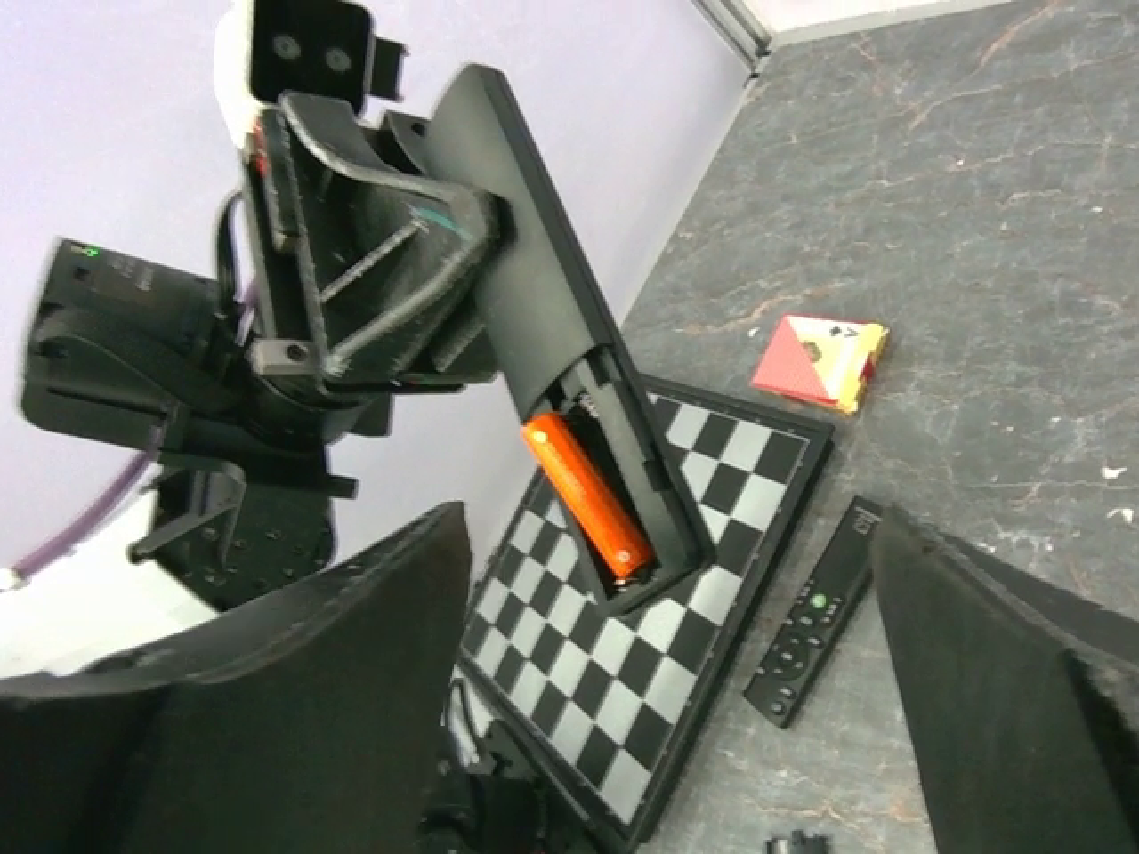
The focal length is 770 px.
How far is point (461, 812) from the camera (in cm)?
49.7
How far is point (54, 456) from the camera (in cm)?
60.5
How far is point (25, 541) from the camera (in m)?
0.607
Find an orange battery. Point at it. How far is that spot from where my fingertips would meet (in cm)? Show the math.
Where the fingertips would meet: at (671, 516), depth ~ 15.0 cm
Orange battery: at (586, 493), depth ~ 17.2 cm
Forward = object depth - fingertip depth = 17.2 - 15.0 = 2.2 cm
Right of the fingertips ~ -1.9 cm
Down from the fingertips ~ -0.2 cm
Total distance = sqrt(forward**2 + right**2 + down**2) = sqrt(2.2**2 + (-1.9)**2 + (-0.2)**2) = 2.9 cm
